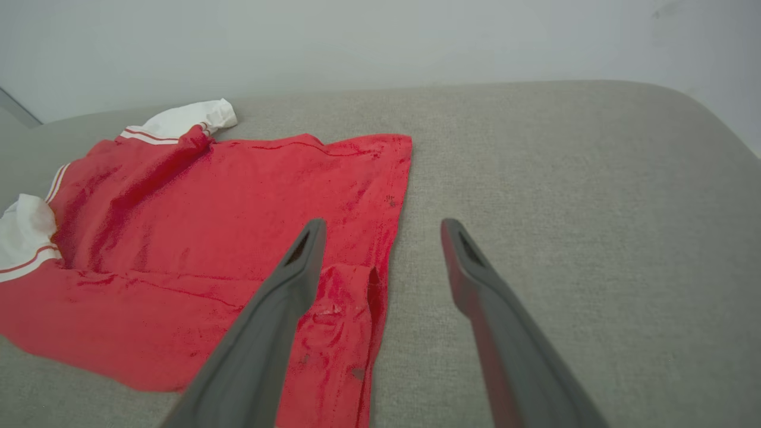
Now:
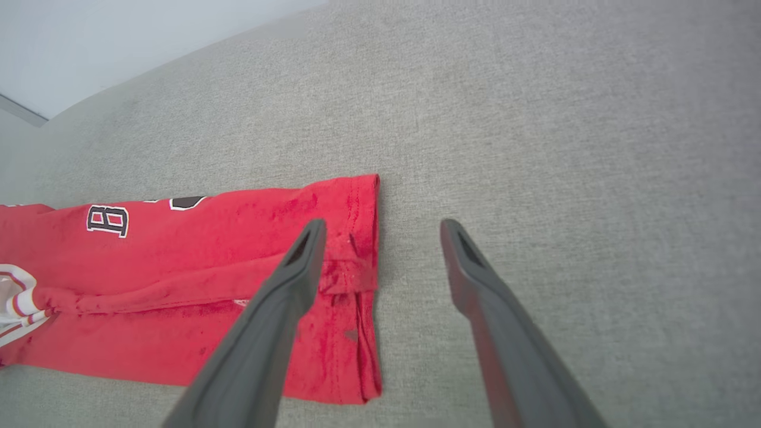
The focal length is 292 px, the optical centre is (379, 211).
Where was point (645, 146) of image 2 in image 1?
[628, 299]
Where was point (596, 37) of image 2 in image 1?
[588, 186]
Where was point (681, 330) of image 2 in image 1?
out of view
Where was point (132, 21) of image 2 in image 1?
[158, 55]
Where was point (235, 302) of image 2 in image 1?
hidden
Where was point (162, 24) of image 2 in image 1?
[187, 64]
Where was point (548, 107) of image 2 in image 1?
[544, 243]
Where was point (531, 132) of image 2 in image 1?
[529, 265]
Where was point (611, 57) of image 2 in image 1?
[600, 207]
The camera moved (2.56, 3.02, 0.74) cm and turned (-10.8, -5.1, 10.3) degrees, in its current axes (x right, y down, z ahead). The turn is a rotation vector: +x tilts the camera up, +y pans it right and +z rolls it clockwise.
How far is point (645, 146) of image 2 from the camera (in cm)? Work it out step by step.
Match in image 1: (628, 299)
Lens distortion: too large to triangulate
Estimated depth ≈ 16.4 cm
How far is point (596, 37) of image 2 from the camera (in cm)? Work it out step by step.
Match in image 1: (588, 186)
Lens distortion: too large to triangulate
Estimated depth ≈ 20.3 cm
